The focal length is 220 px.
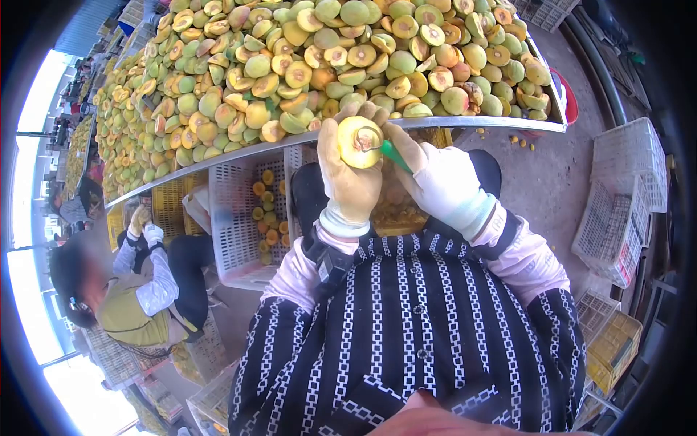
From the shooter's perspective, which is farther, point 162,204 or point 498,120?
point 162,204

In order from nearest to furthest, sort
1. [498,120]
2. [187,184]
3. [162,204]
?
[498,120], [187,184], [162,204]

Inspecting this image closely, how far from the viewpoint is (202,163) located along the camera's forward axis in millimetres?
547

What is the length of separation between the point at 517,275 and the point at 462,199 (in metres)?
0.139

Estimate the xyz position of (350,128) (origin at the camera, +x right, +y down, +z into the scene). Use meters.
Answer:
(0.005, -0.105, 0.243)

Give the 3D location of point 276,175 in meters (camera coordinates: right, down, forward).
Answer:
(-0.321, -0.202, 0.985)

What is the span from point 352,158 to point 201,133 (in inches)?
19.06

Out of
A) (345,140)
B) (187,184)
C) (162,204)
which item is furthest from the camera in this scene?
(162,204)

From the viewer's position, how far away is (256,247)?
3.295 ft

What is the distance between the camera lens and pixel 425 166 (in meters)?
0.225

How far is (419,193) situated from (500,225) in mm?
110

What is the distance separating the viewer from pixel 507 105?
355 millimetres

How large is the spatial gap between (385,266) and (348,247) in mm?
58

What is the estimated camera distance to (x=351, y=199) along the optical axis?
26.0 centimetres

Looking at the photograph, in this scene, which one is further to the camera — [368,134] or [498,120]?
[498,120]

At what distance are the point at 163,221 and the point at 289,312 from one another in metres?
1.209

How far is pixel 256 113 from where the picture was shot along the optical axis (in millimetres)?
407

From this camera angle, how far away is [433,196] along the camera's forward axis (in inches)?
9.18

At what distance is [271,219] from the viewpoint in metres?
0.966

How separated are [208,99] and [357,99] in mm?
364

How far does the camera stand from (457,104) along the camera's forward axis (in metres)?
0.355

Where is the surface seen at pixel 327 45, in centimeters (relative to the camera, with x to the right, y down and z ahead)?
(-3.9, -35.4, 35.3)
